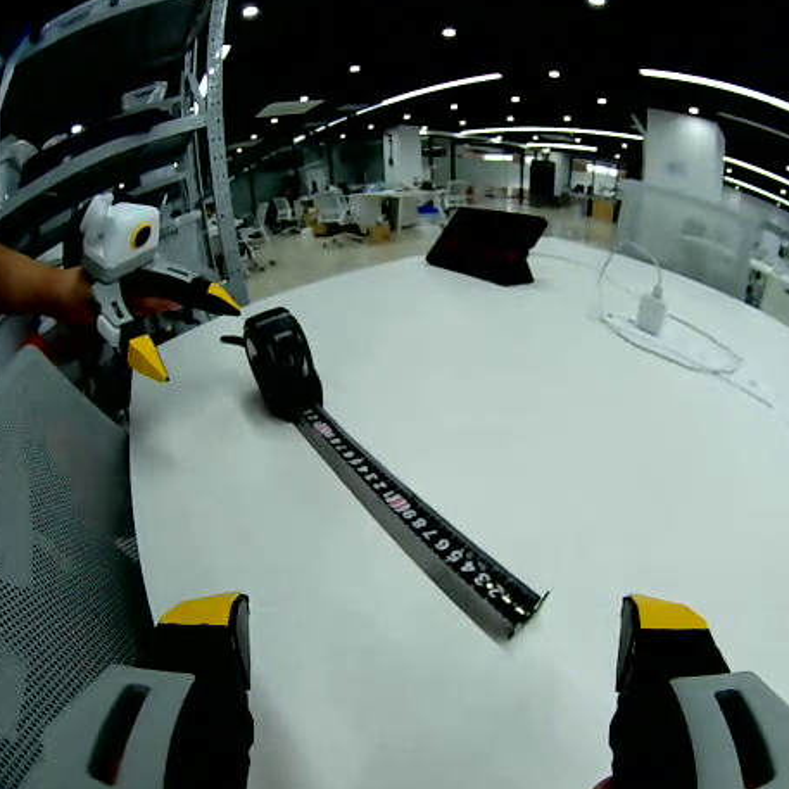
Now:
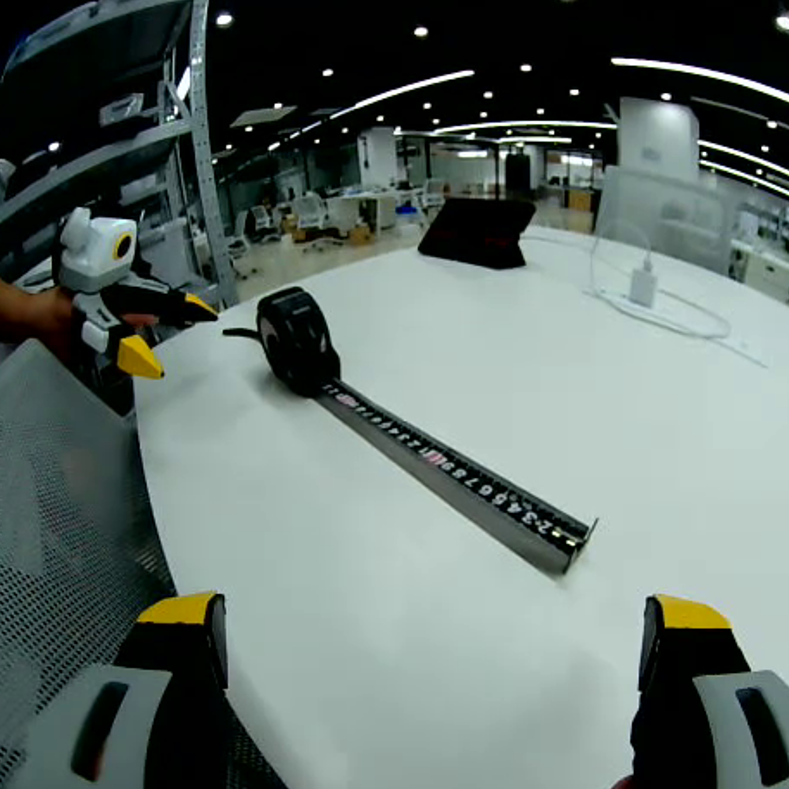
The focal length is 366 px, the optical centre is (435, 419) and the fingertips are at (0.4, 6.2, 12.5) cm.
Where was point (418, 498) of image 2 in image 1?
[378, 542]
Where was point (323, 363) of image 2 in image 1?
[305, 387]
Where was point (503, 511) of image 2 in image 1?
[455, 570]
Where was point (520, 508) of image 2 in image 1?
[474, 567]
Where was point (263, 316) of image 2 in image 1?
[248, 337]
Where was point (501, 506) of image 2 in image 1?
[455, 564]
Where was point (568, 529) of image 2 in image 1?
[518, 596]
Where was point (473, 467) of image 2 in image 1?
[434, 517]
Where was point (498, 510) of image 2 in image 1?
[450, 568]
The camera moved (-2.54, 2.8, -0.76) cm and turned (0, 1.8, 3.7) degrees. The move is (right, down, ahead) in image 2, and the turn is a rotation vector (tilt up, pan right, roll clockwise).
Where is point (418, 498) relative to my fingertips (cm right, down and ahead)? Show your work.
Match in image 1: (378, 542)
Lens distortion: too large to triangulate
Estimated depth ≈ 20.9 cm
Right of the camera = (x − centre x) × depth ÷ focal length = (418 − 435) × 20.9 ÷ 366 = -1.0 cm
Down from the camera = (y − centre y) × depth ÷ focal length = (498 − 419) × 20.9 ÷ 366 = 4.5 cm
Offset = (right, down, depth) − fingertips = (-1.0, 4.5, 20.9) − (0.4, 6.2, 12.5) = (-1.4, -1.7, 8.4) cm
Between the fingers? no
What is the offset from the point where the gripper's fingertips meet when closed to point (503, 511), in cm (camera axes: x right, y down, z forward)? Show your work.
Match in image 1: (455, 570)
Lens distortion: too large to triangulate
Estimated depth ≈ 18.5 cm
Right of the camera ≈ 3.5 cm
Down from the camera ≈ 4.9 cm
Offset = (right, down, depth) − fingertips = (3.5, 4.9, 18.5) − (0.4, 6.2, 12.5) = (3.1, -1.3, 6.0) cm
Between the fingers? no
